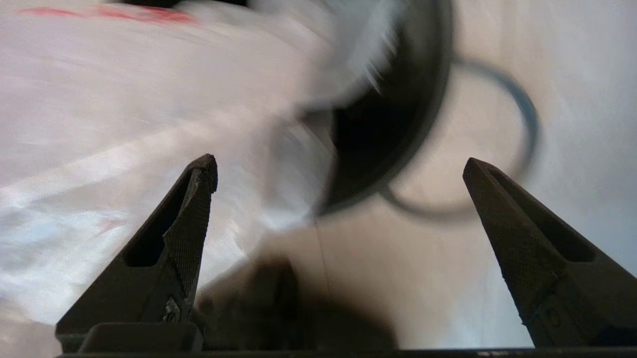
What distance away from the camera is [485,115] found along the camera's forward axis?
0.47m

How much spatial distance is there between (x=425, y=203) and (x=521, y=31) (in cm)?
28.7

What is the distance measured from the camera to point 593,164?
0.47m

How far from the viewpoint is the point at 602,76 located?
0.42 m

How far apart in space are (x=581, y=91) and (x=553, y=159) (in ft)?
0.34

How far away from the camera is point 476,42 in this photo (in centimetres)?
43.3

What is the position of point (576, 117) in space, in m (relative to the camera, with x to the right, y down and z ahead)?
(0.367, -0.090, 0.448)

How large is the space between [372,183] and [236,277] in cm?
50.6

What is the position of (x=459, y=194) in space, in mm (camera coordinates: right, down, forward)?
(236, 24, 534)

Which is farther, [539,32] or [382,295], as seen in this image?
[382,295]

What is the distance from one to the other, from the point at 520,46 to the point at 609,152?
0.21 m

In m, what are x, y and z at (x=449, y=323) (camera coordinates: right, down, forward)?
(0.272, 0.298, 0.657)

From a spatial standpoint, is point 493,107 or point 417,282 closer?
point 493,107

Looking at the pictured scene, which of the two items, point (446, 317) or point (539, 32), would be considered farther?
point (446, 317)

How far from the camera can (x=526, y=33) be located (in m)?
0.42

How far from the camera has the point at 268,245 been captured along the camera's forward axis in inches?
25.95

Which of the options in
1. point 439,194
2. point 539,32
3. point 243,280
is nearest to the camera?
point 539,32

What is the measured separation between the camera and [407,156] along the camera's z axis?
0.24m

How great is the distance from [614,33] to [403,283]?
50.1 centimetres

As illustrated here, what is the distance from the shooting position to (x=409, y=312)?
2.179 ft

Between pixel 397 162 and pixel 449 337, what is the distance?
1.928ft

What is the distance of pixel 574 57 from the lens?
417 millimetres

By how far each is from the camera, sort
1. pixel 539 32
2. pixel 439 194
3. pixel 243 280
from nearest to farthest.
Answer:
1. pixel 539 32
2. pixel 439 194
3. pixel 243 280
